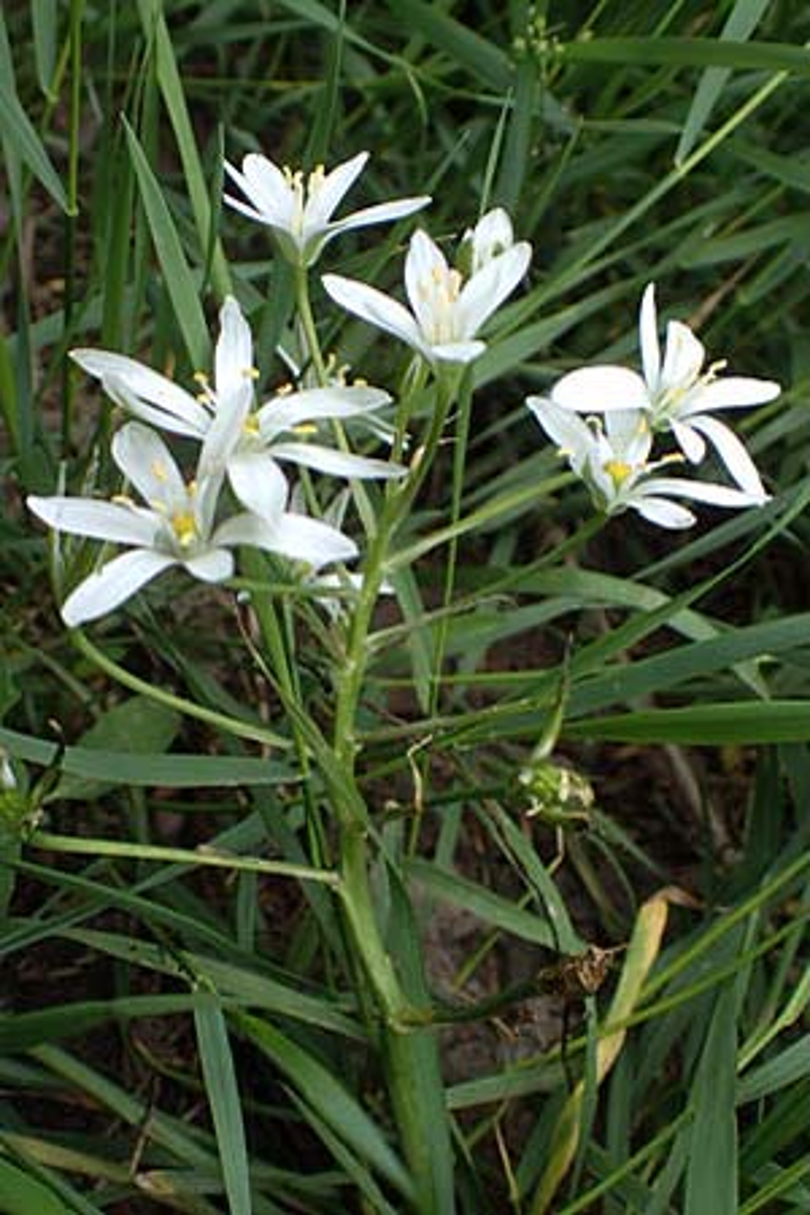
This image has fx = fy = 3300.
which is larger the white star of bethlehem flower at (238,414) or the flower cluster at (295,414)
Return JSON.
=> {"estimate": "flower cluster"}
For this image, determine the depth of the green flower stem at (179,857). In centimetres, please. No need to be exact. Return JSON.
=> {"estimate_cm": 39}
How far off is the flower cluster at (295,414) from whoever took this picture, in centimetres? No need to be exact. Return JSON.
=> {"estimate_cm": 37}
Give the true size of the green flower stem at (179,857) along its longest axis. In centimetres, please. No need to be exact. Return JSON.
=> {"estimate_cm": 4}
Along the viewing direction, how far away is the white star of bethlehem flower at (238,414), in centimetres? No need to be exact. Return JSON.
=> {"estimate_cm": 37}
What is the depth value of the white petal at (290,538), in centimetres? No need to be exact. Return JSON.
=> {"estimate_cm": 36}
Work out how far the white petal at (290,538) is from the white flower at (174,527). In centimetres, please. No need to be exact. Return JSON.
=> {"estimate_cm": 2}
